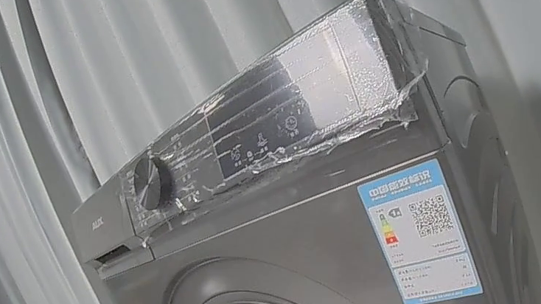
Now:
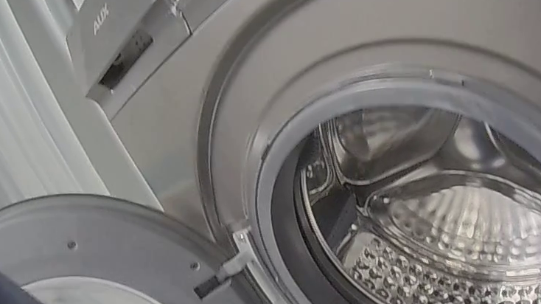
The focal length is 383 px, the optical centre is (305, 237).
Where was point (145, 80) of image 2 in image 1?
[127, 269]
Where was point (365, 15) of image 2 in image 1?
[245, 278]
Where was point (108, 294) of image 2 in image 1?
out of view
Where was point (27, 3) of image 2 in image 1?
[32, 115]
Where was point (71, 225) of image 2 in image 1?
out of view
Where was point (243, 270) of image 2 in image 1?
out of view
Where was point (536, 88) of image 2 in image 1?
out of view
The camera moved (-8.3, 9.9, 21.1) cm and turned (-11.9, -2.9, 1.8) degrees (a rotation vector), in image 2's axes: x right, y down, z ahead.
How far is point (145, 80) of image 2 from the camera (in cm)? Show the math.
Match in image 1: (127, 269)
Lens distortion: too large to triangulate
Estimated depth ≈ 35.1 cm
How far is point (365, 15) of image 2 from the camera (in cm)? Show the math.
Match in image 1: (245, 278)
Lens distortion: too large to triangulate
Estimated depth ≈ 21.9 cm
